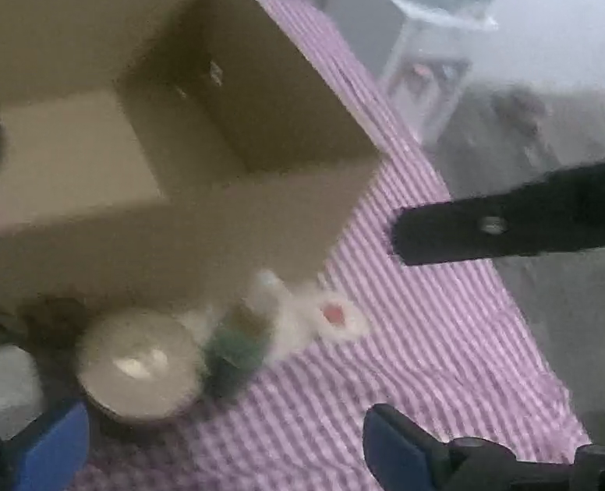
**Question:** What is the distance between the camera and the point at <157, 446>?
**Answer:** 10.7 inches.

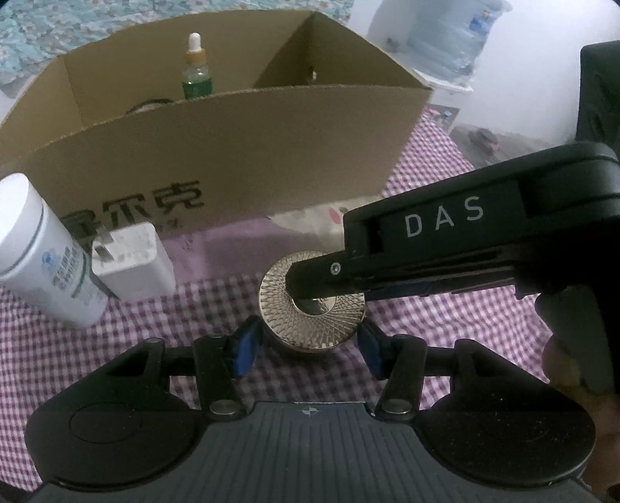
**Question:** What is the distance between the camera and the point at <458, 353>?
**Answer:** 3.4 inches.

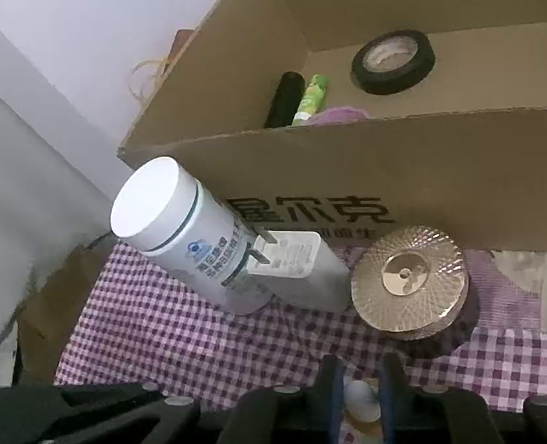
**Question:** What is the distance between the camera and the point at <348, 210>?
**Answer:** 10.3 inches.

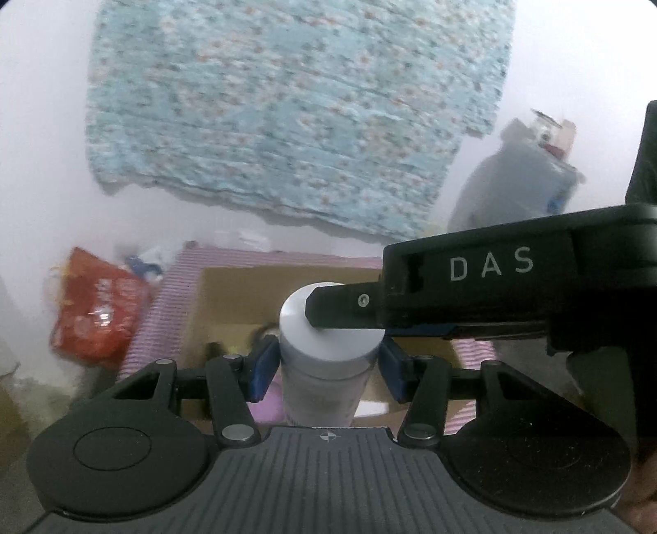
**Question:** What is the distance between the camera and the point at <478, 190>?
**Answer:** 40.7 inches.

